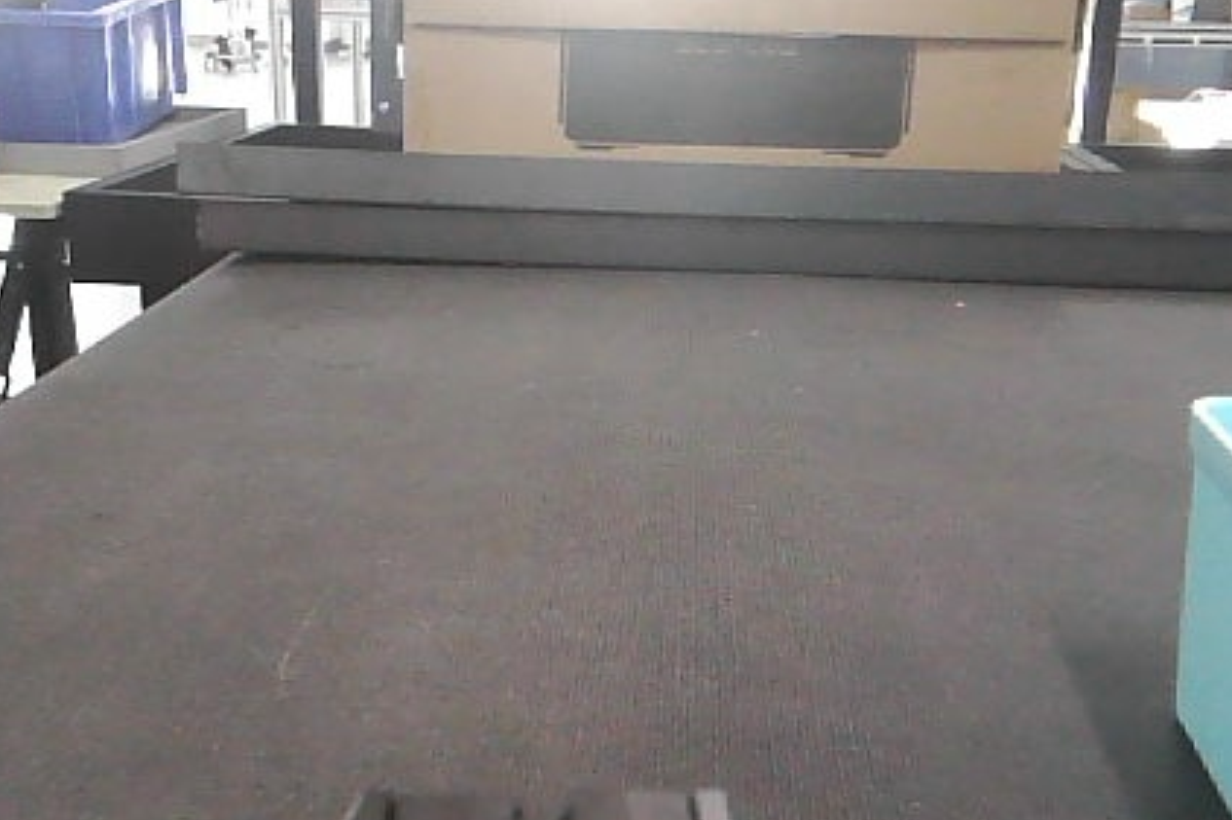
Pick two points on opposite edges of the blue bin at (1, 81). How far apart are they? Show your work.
Actual size ≈ 13.5 cm
Edge pixels: (1, 10), (1, 138)
Size in the image = 138 - 10 = 128 px
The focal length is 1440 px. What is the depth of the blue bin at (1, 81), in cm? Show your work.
Distance = focal length · actual size / size in the image = 1440 · 13.5 / 128 = 151.9 cm
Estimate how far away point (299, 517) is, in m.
0.597
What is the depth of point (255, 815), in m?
0.398
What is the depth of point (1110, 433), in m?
0.704
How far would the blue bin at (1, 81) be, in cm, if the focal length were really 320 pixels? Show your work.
Distance = focal length · actual size / size in the image = 320 · 13.5 / 128 = 33.8 cm
